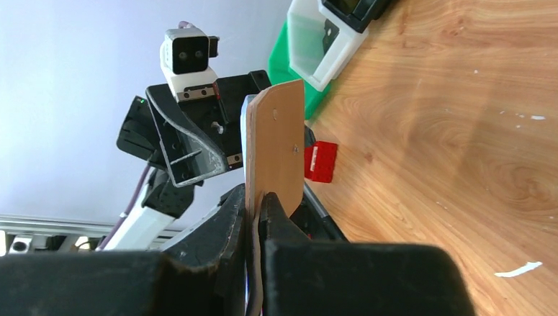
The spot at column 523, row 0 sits 24.0 centimeters from the camera.
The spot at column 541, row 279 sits 20.3 centimeters from the camera.
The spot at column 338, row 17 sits 40.6 centimeters from the camera.
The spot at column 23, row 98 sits 64.2 centimeters from the camera.
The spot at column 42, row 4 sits 58.6 centimeters from the camera.
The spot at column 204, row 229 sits 9.4 centimeters from the camera.
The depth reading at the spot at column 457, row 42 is 29.3 centimeters.
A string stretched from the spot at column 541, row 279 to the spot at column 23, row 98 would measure 86.8 centimeters.
